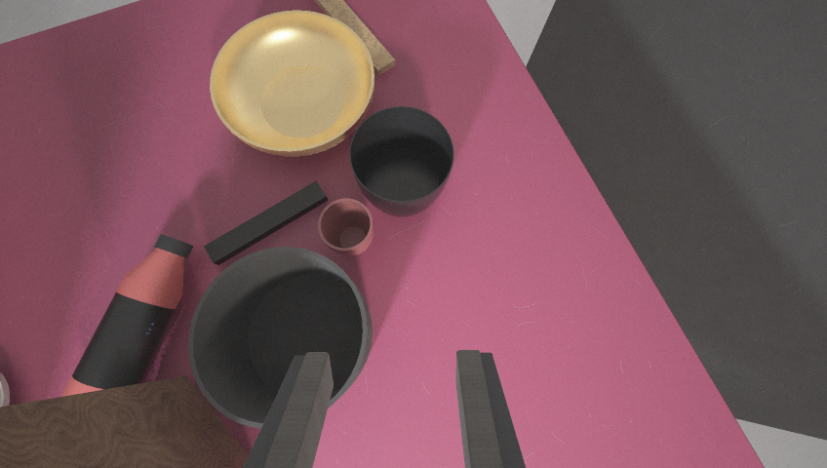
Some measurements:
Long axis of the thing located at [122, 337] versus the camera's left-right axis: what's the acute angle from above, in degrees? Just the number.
72
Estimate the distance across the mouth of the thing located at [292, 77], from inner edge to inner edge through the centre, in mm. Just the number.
160
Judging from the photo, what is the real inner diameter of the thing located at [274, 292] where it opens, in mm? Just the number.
122
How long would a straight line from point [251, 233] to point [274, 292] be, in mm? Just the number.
63
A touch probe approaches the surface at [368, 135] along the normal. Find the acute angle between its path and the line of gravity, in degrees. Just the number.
87
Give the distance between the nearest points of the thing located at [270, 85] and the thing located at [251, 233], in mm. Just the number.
27
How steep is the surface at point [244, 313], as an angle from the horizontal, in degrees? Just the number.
87
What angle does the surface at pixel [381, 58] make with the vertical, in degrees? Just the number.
90
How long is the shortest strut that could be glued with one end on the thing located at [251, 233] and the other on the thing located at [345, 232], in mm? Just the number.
30
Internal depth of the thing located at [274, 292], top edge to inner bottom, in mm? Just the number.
96
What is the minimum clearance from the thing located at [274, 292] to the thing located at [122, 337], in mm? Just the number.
60
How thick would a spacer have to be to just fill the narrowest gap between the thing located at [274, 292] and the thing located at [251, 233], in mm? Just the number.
47
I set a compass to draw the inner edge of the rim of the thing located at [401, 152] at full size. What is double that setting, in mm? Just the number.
93
